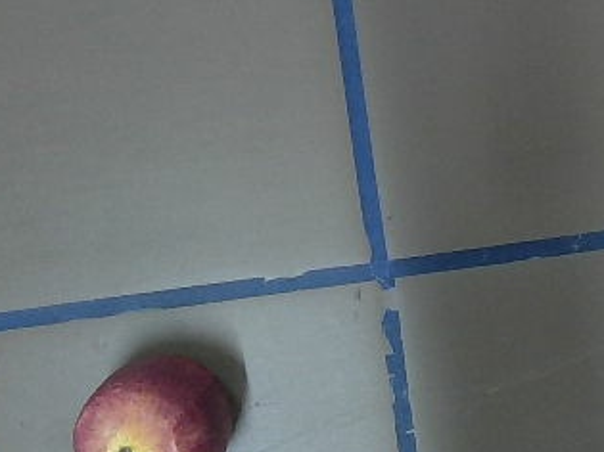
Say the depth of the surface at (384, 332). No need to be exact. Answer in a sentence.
The scene depth at the surface at (384, 332) is 478 mm.
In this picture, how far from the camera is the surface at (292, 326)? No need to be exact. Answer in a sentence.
The surface at (292, 326) is at a depth of 483 mm.
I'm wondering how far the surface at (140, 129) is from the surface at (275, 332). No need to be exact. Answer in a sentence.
The distance of the surface at (275, 332) from the surface at (140, 129) is about 128 mm.
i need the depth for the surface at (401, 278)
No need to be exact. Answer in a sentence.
Looking through the camera, the surface at (401, 278) is about 475 mm away.
